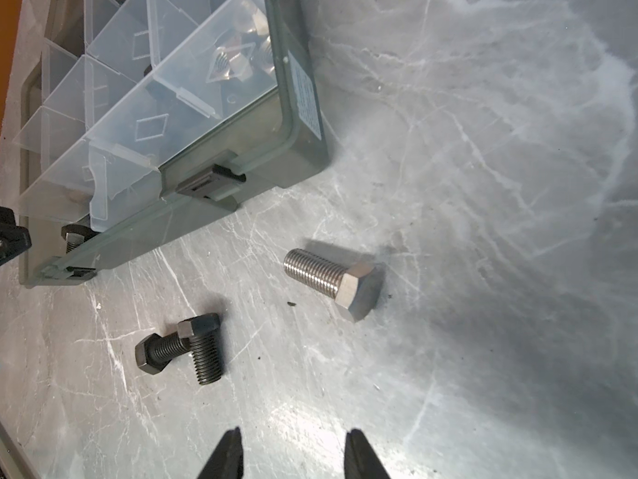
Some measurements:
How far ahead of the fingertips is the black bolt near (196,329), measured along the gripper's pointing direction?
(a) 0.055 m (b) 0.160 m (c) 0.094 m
c

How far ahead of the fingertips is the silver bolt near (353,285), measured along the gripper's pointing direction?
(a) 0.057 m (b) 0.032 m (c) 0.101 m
a

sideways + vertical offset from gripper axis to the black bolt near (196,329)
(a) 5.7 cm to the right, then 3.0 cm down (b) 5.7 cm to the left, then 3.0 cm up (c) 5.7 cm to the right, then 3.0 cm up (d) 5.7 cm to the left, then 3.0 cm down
d

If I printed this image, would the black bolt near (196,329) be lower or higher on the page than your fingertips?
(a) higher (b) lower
a

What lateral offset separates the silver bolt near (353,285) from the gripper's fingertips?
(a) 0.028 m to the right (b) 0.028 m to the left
a

